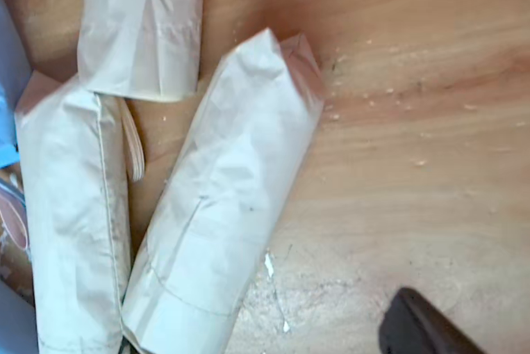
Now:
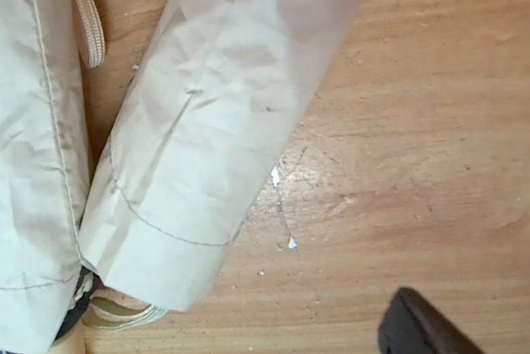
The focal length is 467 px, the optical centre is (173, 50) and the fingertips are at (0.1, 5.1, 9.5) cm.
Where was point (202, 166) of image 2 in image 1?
[209, 250]
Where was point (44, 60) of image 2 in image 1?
[104, 175]
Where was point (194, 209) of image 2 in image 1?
[204, 284]
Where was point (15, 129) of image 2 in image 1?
[82, 223]
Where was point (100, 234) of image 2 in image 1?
[138, 305]
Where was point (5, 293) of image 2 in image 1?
out of view
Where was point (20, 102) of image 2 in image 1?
[86, 204]
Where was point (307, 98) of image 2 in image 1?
[280, 202]
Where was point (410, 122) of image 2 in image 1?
[364, 225]
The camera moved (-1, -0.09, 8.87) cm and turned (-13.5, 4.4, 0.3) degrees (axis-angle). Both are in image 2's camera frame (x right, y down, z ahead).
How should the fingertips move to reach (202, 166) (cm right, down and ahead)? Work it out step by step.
Match in image 1: (209, 250)
Lens distortion: small, but non-square pixels can throw off triangulation
Estimated depth ≈ 15.5 cm
Right of the camera ≈ 1.0 cm
Down from the camera ≈ 3.6 cm
From the fingertips = (right, down, depth) - fingertips = (1.0, 3.6, 15.5) - (0.1, 5.1, 9.5) = (0.9, -1.5, 6.0) cm
Would the fingertips close on that exact spot? no
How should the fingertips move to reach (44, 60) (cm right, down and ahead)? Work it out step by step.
Match in image 1: (104, 175)
Lens distortion: small
Without the rotation = (104, 175) rotated by (13.5, -4.4, -0.3) degrees = (70, 63)
Parallax in x = 70 - 44 = 26 px
Pixels from centre = 70 - 173 = -103 px
Depth = (focal length * move right - pixels from centre * move ahead) / parallax = (467 * (-1) - (-103) * 8.87) / 26 = (-467 - (-913.61)) / 26 = 446.61 / 26 = 17.2 cm
Right of the camera = (x - centre x) * depth / focal length = (44 - 173) * 17.2 / 467 = -4.8 cm
Down from the camera = (y - centre y) * depth / focal length = (60 - 50) * 17.2 / 467 = 0.4 cm
From the fingertips = (right, down, depth) - fingertips = (-4.8, 0.4, 17.2) - (0.1, 5.1, 9.5) = (-4.9, -4.7, 7.7) cm
Would the fingertips close on that exact spot? no
